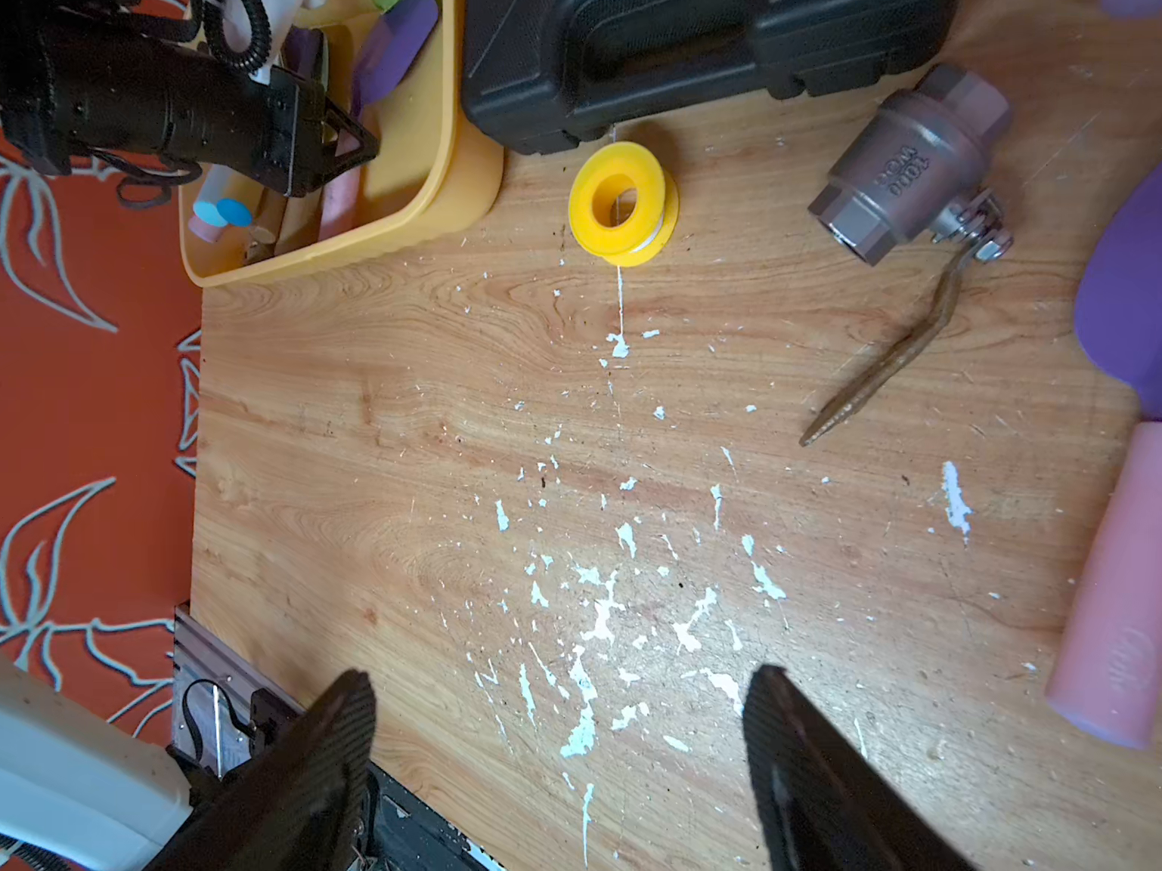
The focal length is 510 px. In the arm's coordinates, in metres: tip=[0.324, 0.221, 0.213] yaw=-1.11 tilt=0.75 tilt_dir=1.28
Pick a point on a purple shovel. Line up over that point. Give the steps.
Purple shovel: at (1144, 302)
Going straight down, the gripper lands at: (782, 522)
Gap right in the image ≈ 0.125 m
Gap up in the image ≈ 0.089 m
Image right, in the arm's axes = (cos(yaw), sin(yaw)) = (cos(-1.11), sin(-1.11)) = (0.445, -0.896)
Image up, in the arm's axes = (-sin(yaw), cos(yaw)) = (0.896, 0.445)
Move = gap right · image right + gap up · image up = 0.125 · (0.445, -0.896) + 0.089 · (0.896, 0.445) = (0.135, -0.072) m
Target = tip + move = (0.324, 0.221) + (0.135, -0.072) = (0.459, 0.149) m
Length of the move = √(0.135² + (-0.072)²) = 0.153 m
Already lined up (within 0.02 m)? 0.153 ≥ 0.02, so no
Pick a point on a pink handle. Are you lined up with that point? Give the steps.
Pink handle: at (1108, 677)
Going straight down, the gripper lands at: (782, 522)
Gap right in the image ≈ 0.107 m
Gap up in the image ≈ -0.031 m
Image right, in the arm's axes = (cos(yaw), sin(yaw)) = (cos(-1.11), sin(-1.11)) = (0.445, -0.896)
Image up, in the arm's axes = (-sin(yaw), cos(yaw)) = (0.896, 0.445)
Move = gap right · image right + gap up · image up = 0.107 · (0.445, -0.896) + (-0.031) · (0.896, 0.445) = (0.020, -0.110) m
Target = tip + move = (0.324, 0.221) + (0.020, -0.110) = (0.344, 0.111) m
Length of the move = √(0.020² + (-0.110)²) = 0.112 m
Lined up (within 0.02 m)? 0.112 ≥ 0.02, so no
